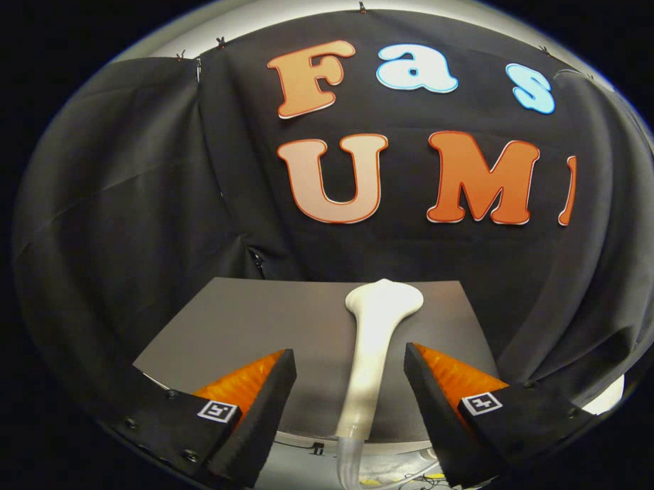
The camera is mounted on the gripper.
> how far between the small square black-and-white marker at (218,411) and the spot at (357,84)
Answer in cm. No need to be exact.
83 centimetres
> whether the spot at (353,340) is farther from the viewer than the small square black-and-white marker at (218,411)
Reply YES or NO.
YES
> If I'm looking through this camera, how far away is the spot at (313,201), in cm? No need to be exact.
80 centimetres
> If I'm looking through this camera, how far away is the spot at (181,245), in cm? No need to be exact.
67 centimetres
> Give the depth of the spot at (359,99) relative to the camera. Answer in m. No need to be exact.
0.58 metres
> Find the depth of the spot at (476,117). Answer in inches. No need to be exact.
19 inches
